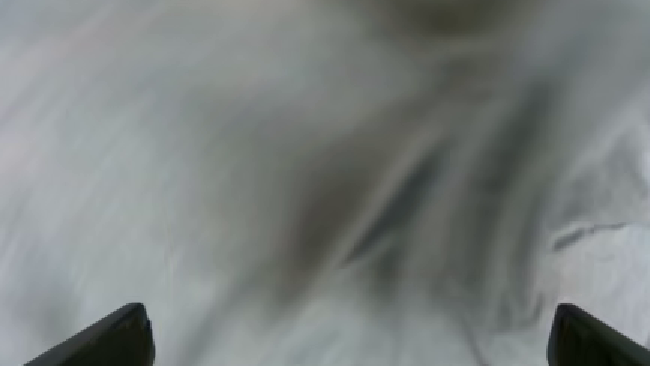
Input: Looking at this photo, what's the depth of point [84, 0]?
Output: 15 cm
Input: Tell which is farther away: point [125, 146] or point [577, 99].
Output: point [577, 99]
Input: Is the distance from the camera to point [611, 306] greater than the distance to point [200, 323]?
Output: yes
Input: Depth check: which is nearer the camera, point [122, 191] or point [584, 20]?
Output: point [122, 191]
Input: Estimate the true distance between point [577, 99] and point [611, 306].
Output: 13 cm
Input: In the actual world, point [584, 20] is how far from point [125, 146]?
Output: 21 cm
